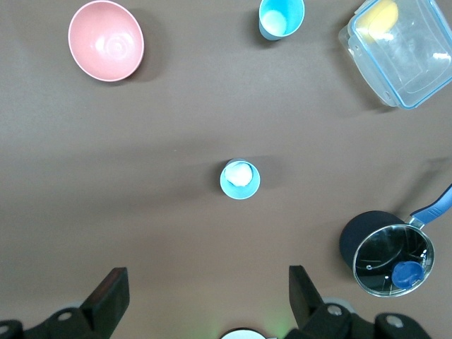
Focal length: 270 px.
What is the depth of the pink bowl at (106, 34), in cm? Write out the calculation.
Real size ≈ 13.2 cm
Edges: (80, 66), (131, 15)
Size in the image = sqrt((131 - 80)^2 + (66 - 15)^2) = 72 px
Distance = focal length * real size / size in the image = 270 * 13.2 / 72 = 49.5 cm
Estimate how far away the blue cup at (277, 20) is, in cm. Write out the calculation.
Real size ≈ 8.3 cm
Edges: (259, 20), (302, 20)
Size in the image = 302 - 259 = 43 px
Distance = focal length * real size / size in the image = 270 * 8.3 / 43 = 52.1 cm
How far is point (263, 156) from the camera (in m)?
0.59
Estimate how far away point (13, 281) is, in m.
0.66
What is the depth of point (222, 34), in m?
0.53
